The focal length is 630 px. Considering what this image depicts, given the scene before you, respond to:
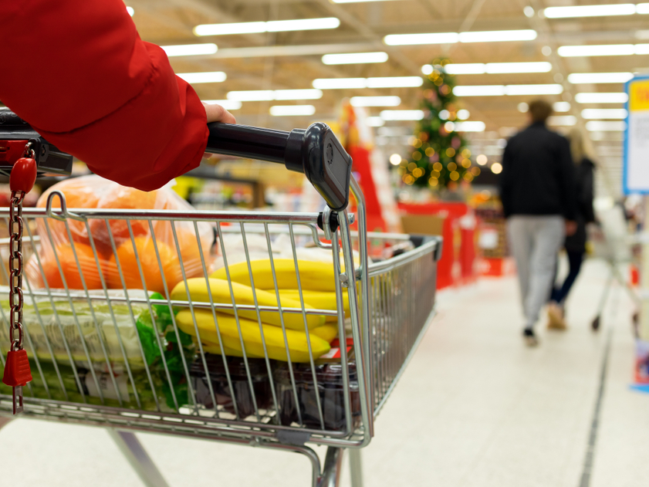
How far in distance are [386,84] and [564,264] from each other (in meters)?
5.50

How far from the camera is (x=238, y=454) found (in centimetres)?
216

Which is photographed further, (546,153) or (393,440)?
(546,153)

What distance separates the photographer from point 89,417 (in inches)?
40.0

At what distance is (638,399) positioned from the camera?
9.69ft

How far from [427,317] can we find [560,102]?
53.3 ft

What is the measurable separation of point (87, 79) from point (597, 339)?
4.45m

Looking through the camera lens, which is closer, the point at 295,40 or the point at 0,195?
the point at 0,195

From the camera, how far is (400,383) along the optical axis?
3111mm

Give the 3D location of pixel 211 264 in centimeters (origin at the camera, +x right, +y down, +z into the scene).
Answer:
(-21, 4, 117)

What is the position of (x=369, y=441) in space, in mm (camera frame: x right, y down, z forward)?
(63, 279, 886)

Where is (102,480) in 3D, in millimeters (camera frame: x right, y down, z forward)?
(-693, 739, 1924)

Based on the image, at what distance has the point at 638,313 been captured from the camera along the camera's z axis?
372 cm

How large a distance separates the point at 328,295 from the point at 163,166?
0.42 meters

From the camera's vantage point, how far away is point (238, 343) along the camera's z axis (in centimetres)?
96

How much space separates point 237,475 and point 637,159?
2.44m

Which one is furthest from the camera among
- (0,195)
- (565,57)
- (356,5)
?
(565,57)

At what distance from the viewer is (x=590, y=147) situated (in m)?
20.7

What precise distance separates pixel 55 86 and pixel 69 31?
0.05m

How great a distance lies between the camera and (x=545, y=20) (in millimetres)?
10635

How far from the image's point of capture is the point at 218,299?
96 cm

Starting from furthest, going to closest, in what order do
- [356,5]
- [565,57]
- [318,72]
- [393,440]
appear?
1. [318,72]
2. [565,57]
3. [356,5]
4. [393,440]
